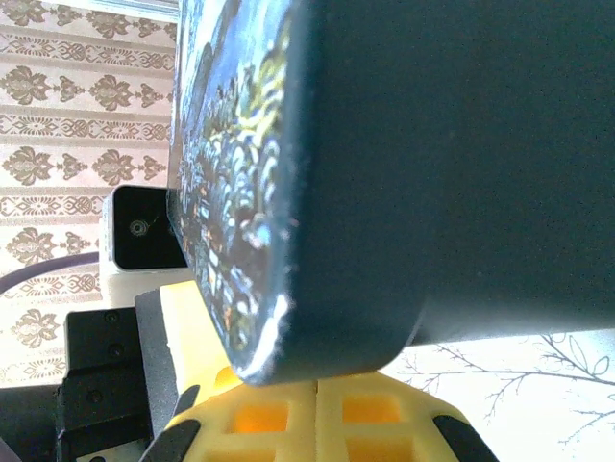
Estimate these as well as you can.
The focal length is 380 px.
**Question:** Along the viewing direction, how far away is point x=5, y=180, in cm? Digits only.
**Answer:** 63.8

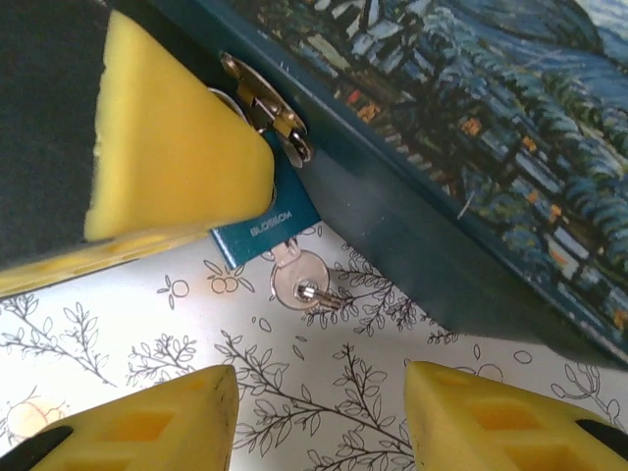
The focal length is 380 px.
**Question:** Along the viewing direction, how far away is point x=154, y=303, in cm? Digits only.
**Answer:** 12.6

